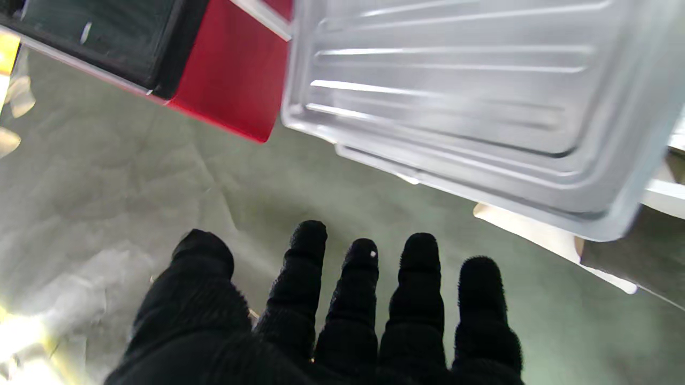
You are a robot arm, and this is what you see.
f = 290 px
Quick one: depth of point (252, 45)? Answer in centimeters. 31.4 cm
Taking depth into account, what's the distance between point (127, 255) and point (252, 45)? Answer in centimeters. 70.5 cm
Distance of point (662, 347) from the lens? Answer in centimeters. 50.3 cm
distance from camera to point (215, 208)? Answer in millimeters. 725 mm
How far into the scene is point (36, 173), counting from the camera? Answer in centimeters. 78.7 cm
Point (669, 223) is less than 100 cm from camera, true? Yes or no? yes
